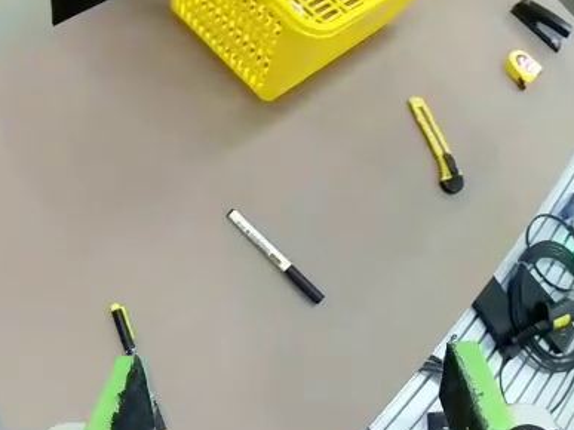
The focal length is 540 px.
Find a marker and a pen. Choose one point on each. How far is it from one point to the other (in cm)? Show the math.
Marker: at (248, 230), depth: about 57.5 cm
Pen: at (120, 316), depth: about 49.7 cm
Offset across the image: about 14.5 cm
Depth offset = 57.5 - 49.7 = 7.8 cm
Total distance = sqrt(offset across the image^2 + depth offset^2) = sqrt(14.5^2 + 7.8^2) = 16.5 cm
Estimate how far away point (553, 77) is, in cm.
85.9
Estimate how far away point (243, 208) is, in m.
0.590
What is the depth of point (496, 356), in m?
0.767
